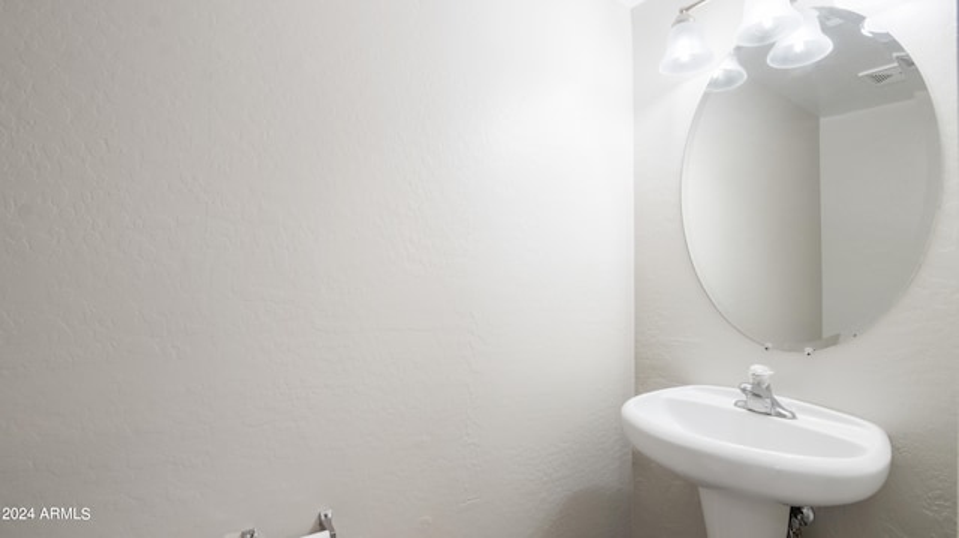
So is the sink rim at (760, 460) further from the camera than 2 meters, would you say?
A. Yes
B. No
B. No
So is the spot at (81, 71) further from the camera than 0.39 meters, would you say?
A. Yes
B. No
A. Yes
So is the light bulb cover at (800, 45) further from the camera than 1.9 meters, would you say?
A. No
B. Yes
A. No
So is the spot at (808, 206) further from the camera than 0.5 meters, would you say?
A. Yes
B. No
A. Yes
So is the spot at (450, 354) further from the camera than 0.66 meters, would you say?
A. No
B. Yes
B. Yes
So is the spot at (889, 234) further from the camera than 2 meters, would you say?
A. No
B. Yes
A. No
